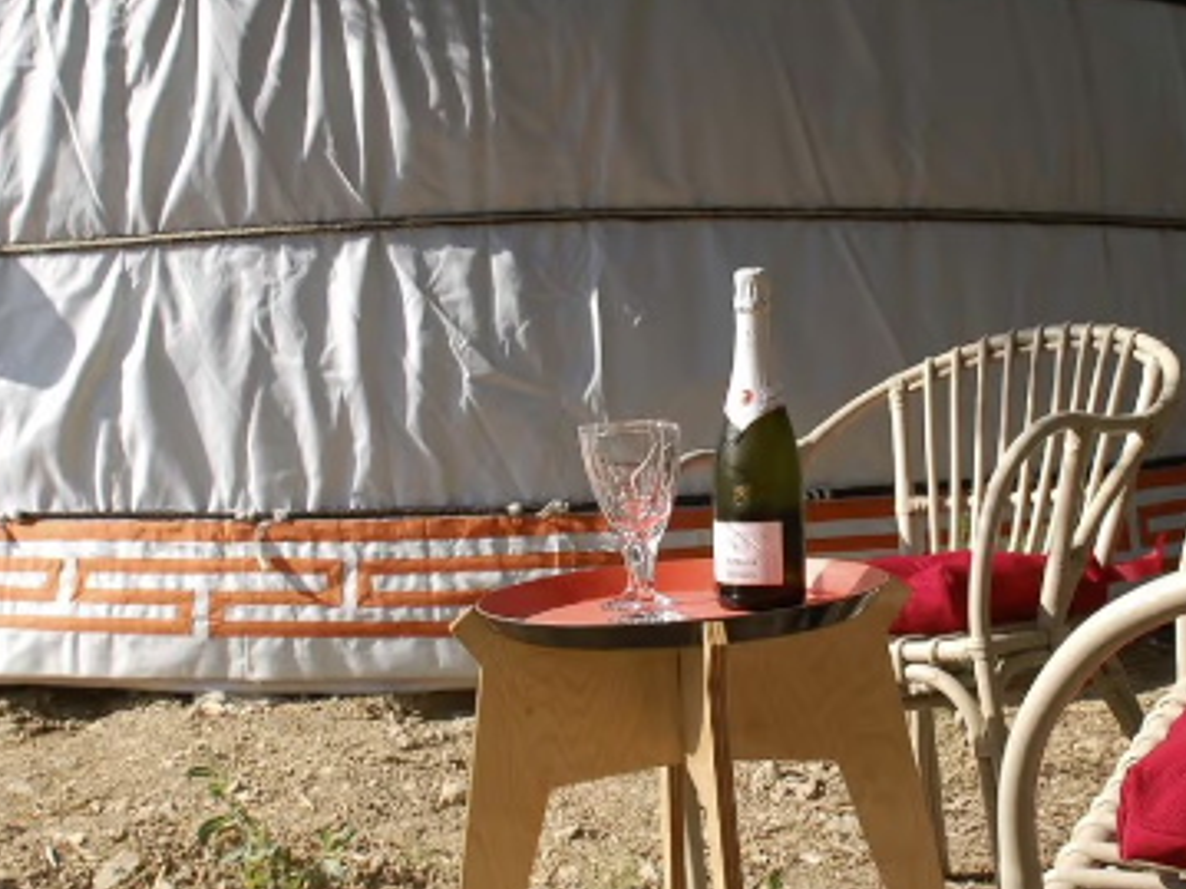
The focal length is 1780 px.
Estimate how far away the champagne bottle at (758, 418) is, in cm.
155.6
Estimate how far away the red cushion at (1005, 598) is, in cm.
203.3
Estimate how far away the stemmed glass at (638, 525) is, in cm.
157.8
